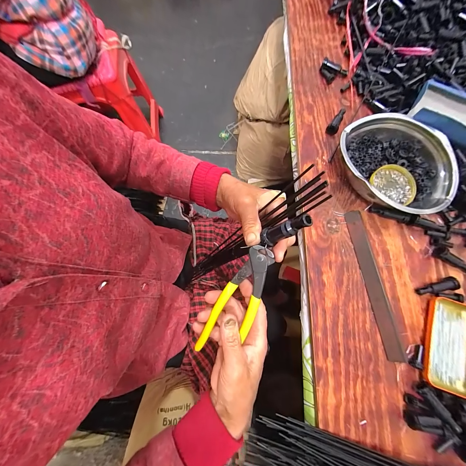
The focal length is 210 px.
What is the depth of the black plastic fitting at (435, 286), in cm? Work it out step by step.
Edges: (414, 291), (459, 282)
Actual size ≈ 8.4 cm
Size in pixels = √((459 − 414)² + (291 − 282)²) = 46 px
Depth = focal length × actual size ÷ size in pixels = 210 × 8.4 ÷ 46 = 38.3 cm
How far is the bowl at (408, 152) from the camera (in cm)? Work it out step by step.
Edges: (342, 162), (457, 162)
Actual size ≈ 22.3 cm
Size in pixels = 457 − 342 = 115 px
Depth = focal length × actual size ÷ size in pixels = 210 × 22.3 ÷ 115 = 40.7 cm
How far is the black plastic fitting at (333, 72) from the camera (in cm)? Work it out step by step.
Edges: (324, 58), (345, 77)
Actual size ≈ 6.8 cm
Size in pixels = √((345 − 324)² + (77 − 58)²) = 28 px
Depth = focal length × actual size ÷ size in pixels = 210 × 6.8 ÷ 28 = 51.0 cm
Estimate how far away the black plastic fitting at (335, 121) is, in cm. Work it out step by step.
Edges: (343, 108), (329, 135)
Actual size ≈ 6.8 cm
Size in pixels = √((343 − 329)² + (135 − 108)²) = 30 px
Depth = focal length × actual size ÷ size in pixels = 210 × 6.8 ÷ 30 = 47.6 cm
